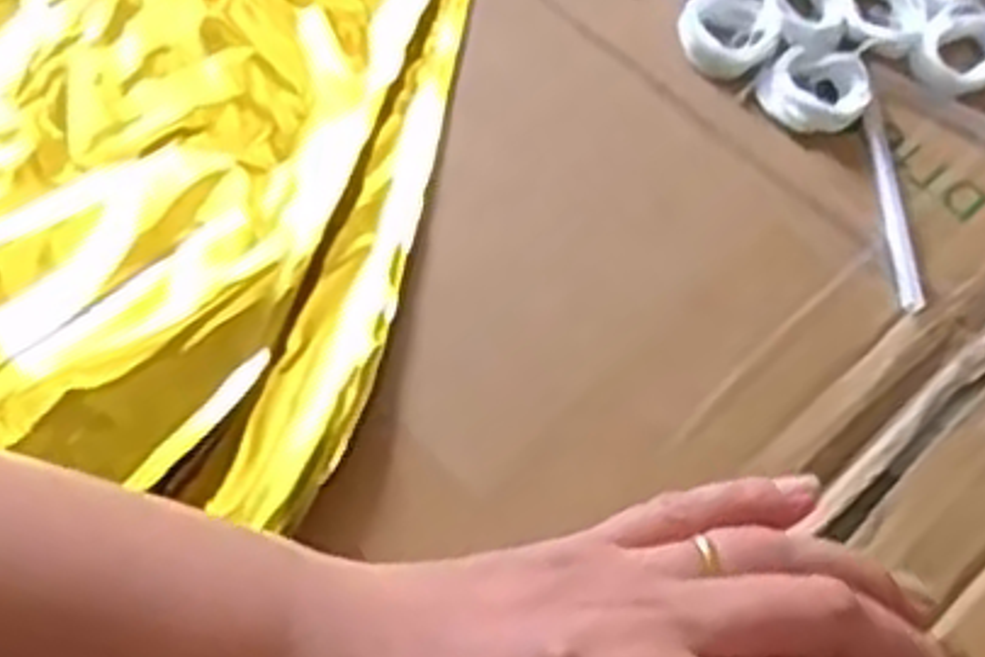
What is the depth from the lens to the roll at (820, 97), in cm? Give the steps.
Edge pixels: (753, 91), (873, 91)
Actual size across the view ≈ 3.5 cm
Apparent size = 873 - 753 = 120 px
Focal length ≈ 1490 px
Depth = focal length * actual size / apparent size = 1490 * 3.5 / 120 = 43.5 cm
